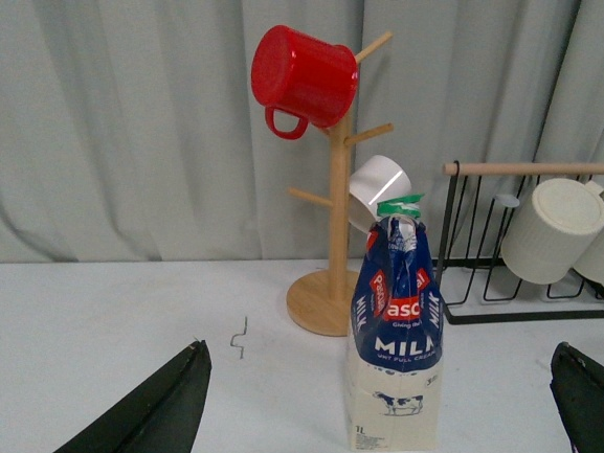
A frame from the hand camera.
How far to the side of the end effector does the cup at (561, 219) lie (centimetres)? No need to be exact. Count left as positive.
-21
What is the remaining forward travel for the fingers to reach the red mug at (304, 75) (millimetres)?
283
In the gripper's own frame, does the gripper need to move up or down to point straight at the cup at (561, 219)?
down
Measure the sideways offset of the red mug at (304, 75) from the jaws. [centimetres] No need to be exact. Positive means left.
3
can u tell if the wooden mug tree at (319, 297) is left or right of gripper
left
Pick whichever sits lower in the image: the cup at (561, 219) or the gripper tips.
the gripper tips
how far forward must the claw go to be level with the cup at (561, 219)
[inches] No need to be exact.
12
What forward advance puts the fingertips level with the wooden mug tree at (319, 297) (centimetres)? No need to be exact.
35
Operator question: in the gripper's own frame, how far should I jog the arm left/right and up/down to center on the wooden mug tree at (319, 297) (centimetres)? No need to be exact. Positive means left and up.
(3, -23)
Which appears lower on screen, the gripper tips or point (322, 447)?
point (322, 447)
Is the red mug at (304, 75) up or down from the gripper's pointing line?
up
